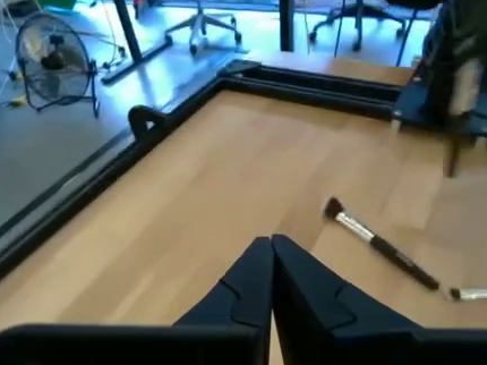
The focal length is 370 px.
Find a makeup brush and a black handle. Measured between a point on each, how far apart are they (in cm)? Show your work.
Makeup brush: pixel (334, 212), depth ≈ 42.2 cm
Black handle: pixel (379, 245), depth ≈ 37.8 cm
Difference in the image plane ≈ 4.7 cm
Depth difference = 42.2 - 37.8 = 4.4 cm
Total distance = √(difference in the image plane² + depth difference²) = √(4.7² + 4.4²) = 6.4 cm
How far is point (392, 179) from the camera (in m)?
0.453
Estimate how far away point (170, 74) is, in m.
2.942
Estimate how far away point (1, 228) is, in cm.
185.3
